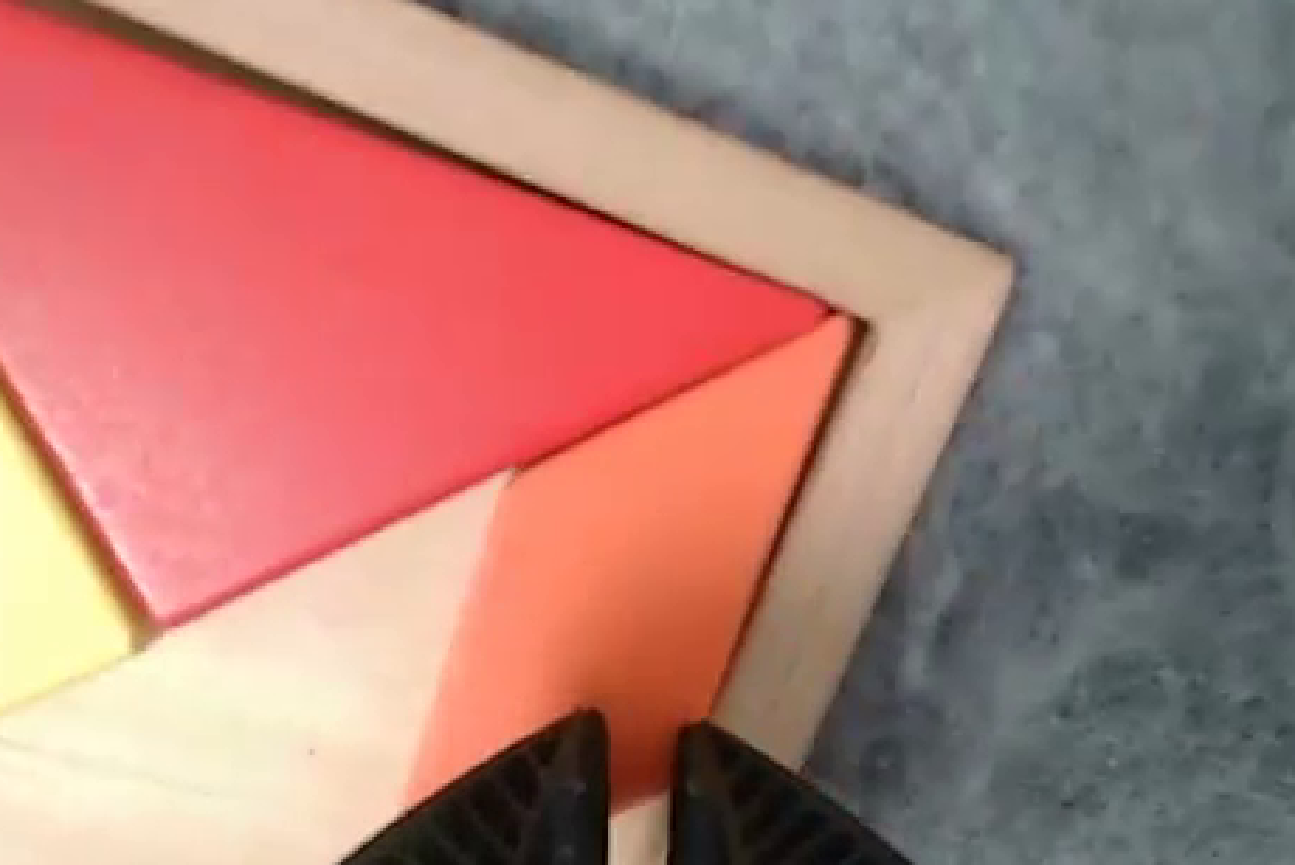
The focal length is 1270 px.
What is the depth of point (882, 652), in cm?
13.3
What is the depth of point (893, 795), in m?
0.136
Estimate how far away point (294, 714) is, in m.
0.133
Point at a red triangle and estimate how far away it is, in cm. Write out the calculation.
Pixel: (274, 325)
Opposite edges: (130, 583), (304, 110)
Size in the image = sqrt((304 - 130)^2 + (583 - 110)^2) = 504 px
Real size ≈ 4.9 cm
Depth = focal length * real size / size in the image = 1270 * 4.9 / 504 = 12.3 cm
